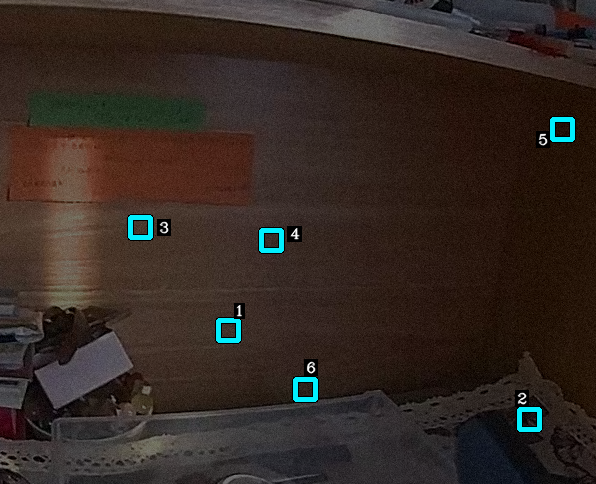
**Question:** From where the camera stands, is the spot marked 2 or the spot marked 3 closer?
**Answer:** The spot marked 3

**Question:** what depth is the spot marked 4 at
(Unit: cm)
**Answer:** 51.7 centimetres

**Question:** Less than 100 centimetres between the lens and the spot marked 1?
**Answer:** Yes

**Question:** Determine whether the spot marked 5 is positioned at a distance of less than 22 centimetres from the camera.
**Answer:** No

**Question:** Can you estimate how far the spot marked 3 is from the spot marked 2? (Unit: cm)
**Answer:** 43.2 centimetres

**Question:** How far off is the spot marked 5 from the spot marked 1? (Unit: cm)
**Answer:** 39.9 centimetres

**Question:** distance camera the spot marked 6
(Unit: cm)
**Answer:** 57.4 centimetres

